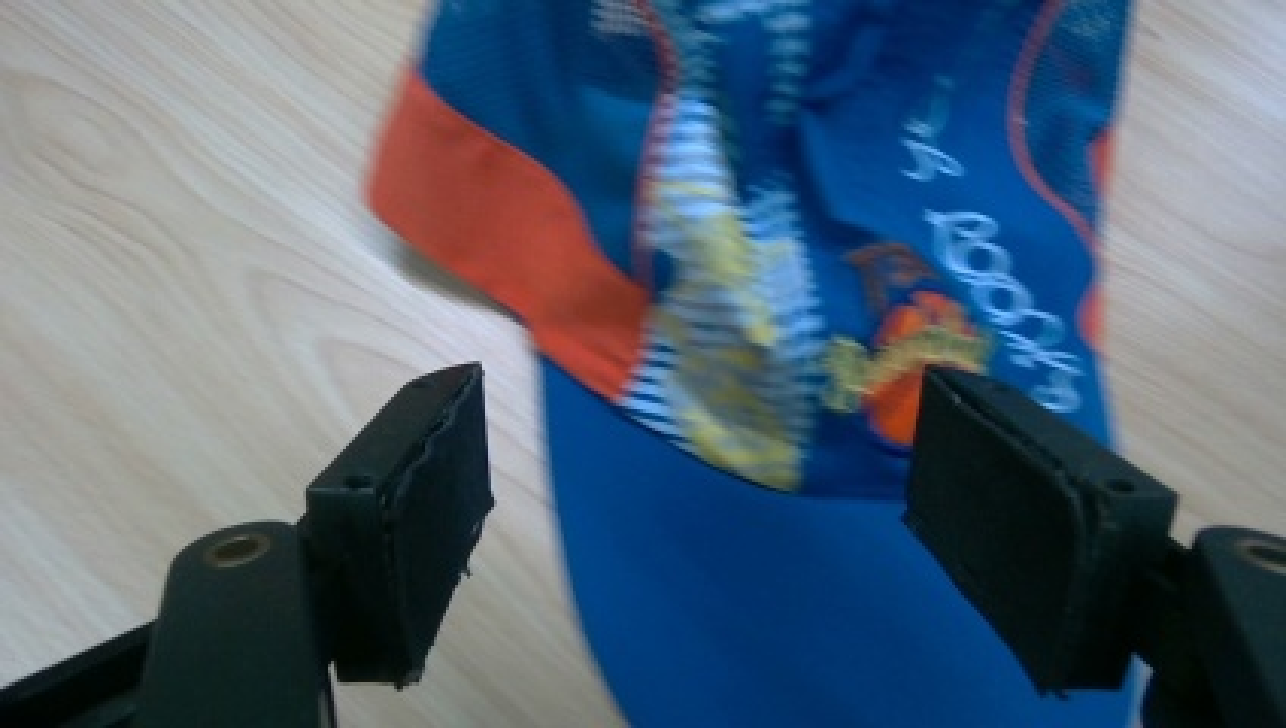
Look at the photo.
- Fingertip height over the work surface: 6.2 cm
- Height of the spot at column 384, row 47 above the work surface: 0.0 cm
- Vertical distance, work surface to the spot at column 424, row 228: 2.0 cm
